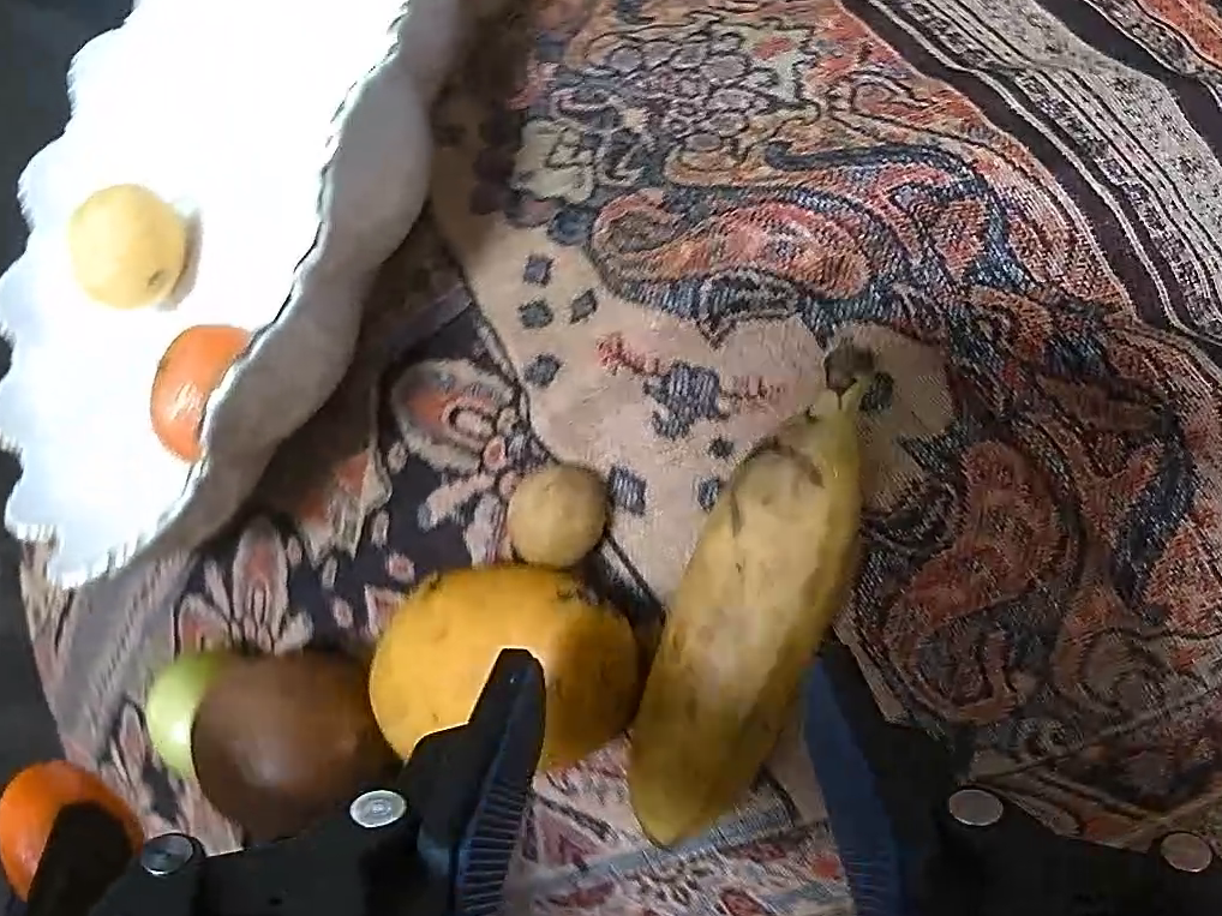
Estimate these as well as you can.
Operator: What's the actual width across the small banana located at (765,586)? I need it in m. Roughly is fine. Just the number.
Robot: 0.03
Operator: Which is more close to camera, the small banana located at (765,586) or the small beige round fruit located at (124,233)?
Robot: small banana
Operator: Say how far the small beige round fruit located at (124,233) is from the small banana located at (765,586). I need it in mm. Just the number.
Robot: 269
